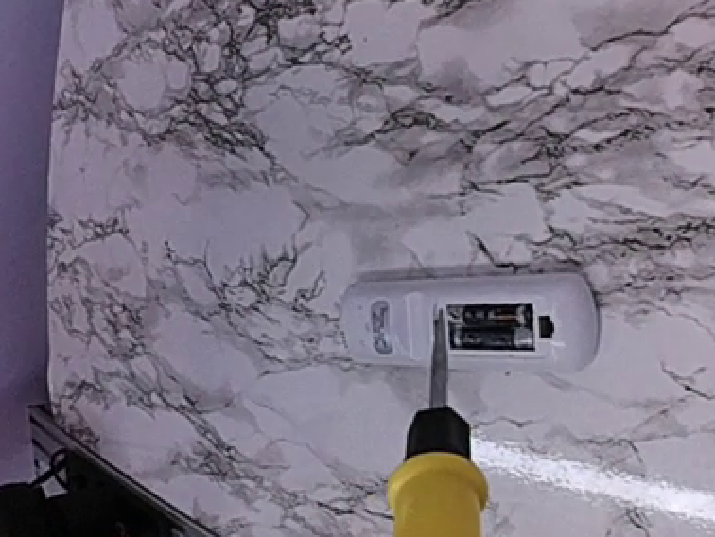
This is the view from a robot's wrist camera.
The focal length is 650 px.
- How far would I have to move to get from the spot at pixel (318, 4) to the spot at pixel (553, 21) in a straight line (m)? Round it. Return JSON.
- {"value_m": 0.16}
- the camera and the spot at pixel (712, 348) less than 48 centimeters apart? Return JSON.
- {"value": true}
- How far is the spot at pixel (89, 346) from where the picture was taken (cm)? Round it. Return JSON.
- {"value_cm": 60}
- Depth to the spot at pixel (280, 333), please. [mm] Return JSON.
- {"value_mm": 417}
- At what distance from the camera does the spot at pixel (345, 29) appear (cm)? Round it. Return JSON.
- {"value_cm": 37}
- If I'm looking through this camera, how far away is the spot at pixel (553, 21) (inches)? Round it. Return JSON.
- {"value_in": 11}
